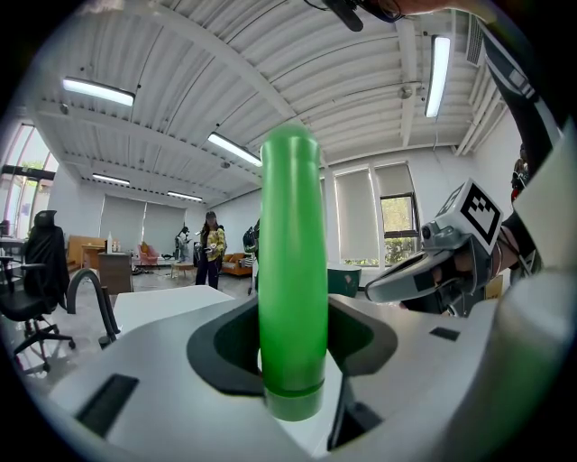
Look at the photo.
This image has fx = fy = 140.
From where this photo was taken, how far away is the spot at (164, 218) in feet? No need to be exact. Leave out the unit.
14
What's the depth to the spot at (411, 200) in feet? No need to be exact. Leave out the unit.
7
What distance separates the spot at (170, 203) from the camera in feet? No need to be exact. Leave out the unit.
14
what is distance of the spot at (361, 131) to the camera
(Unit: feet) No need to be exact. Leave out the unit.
6
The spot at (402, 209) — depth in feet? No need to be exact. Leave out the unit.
7
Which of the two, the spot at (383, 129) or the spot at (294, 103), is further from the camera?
spot at (383, 129)
